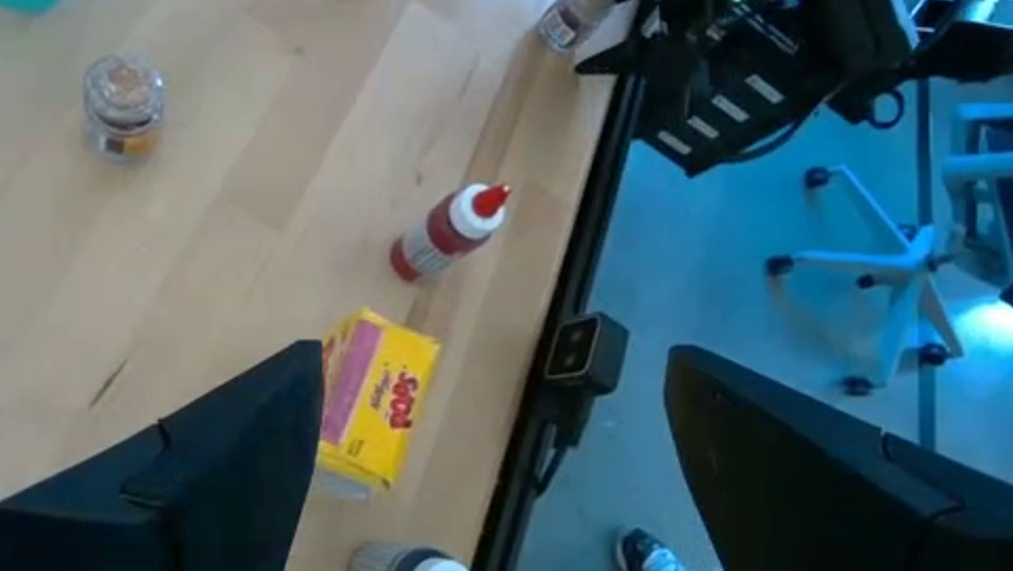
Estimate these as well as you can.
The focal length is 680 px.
Prompt: Compared with 0.06 metres, is the red bottle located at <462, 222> wider? Answer in JSON.
Response: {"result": false}

Prompt: Using the red bottle as the anchor, which vertical direction in the image is the yellow cereal carton located at <378, 355>? Answer up or down. Answer in JSON.
Response: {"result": "down"}

